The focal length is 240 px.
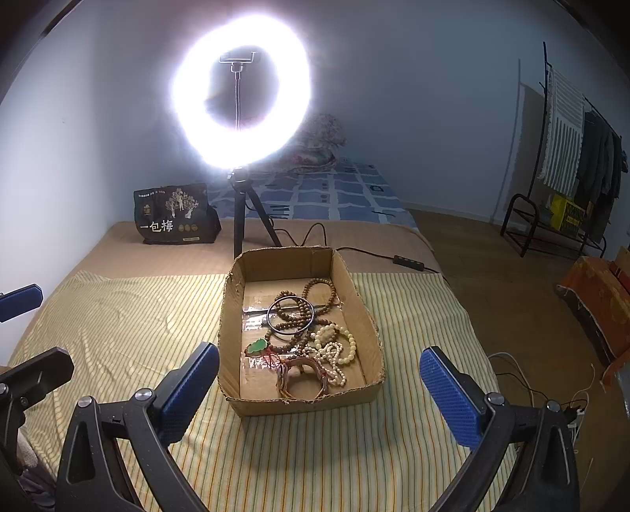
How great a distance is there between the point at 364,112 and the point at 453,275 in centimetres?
116.7

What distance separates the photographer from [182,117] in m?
0.34

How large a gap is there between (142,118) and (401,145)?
1.55 metres

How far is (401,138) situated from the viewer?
141.8 centimetres

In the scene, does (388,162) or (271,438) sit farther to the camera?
(388,162)

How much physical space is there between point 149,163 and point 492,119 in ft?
7.20

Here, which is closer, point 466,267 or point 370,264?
point 370,264

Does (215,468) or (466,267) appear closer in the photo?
(215,468)

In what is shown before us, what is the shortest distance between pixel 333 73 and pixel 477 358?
1677 millimetres

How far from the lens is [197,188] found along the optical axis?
0.48 meters

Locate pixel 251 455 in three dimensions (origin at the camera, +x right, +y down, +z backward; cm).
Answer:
(-7.0, 19.3, -19.9)

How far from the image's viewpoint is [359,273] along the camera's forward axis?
46.6 centimetres

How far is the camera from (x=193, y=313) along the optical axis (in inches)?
14.35

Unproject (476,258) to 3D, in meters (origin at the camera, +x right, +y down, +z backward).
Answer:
(0.941, -0.091, -1.206)

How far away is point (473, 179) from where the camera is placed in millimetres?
1518

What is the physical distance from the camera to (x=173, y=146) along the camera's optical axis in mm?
867

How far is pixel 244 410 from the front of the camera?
215 millimetres

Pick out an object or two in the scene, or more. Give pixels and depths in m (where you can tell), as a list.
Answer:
- shallow cardboard box [232,327]: 0.304 m
- black printed bag [175,214]: 0.509 m
- dark bangle [290,315]
- switch [407,261]: 0.498 m
- green pendant [258,347]: 0.309 m
- black tripod [238,220]: 0.446 m
